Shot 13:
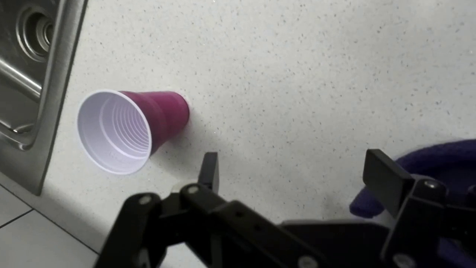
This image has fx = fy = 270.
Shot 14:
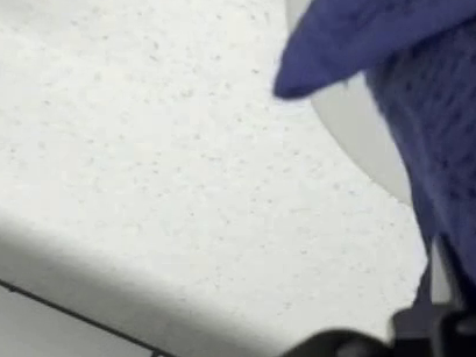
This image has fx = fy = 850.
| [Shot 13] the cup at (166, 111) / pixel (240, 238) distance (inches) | 9.1 |
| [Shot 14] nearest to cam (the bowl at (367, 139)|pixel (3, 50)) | bowl at (367, 139) |
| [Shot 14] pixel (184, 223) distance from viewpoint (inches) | 21.7 |
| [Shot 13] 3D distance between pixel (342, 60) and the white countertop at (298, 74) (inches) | 1.9 |
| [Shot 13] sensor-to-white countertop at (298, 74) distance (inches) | 12.3 |
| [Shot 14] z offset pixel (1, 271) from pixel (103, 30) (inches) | 7.1 |
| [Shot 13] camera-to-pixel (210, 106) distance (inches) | 14.0 |
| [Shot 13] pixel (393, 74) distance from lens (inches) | 11.2 |
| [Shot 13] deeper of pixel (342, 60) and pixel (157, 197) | pixel (342, 60) |
